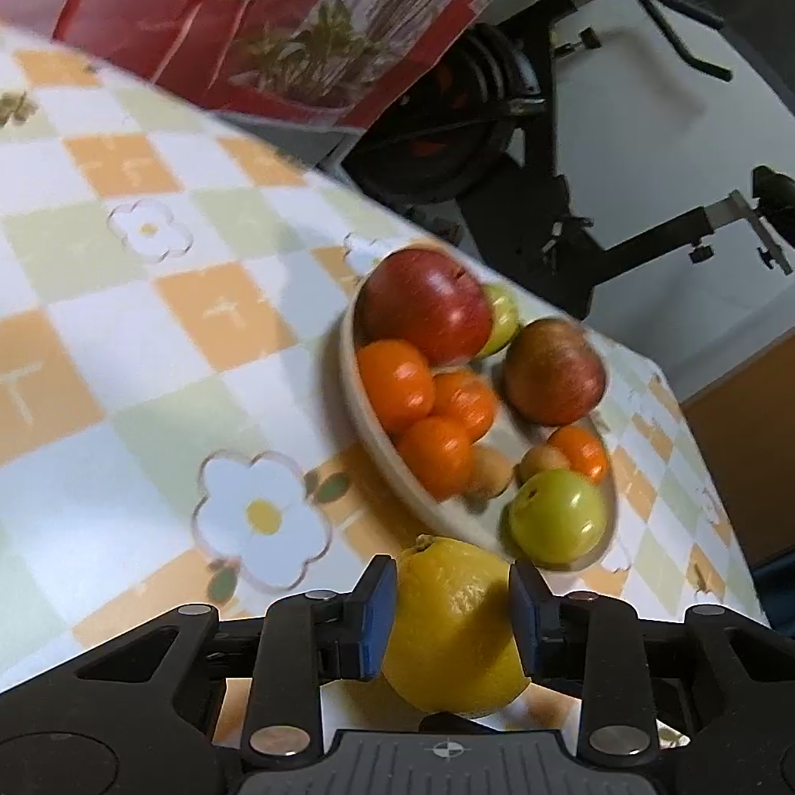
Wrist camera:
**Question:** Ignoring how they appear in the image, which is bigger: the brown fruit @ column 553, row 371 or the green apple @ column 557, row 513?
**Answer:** brown fruit

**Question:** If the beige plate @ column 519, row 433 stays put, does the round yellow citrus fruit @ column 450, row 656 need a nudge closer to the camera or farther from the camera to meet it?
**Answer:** farther

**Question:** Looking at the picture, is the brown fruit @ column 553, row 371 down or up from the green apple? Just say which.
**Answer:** up

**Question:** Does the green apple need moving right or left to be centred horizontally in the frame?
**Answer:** left

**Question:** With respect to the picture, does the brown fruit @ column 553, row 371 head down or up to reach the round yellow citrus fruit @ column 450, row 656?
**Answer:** down

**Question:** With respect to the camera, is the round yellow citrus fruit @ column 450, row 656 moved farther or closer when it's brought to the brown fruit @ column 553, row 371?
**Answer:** farther

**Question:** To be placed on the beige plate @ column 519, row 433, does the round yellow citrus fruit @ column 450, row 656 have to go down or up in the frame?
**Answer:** up

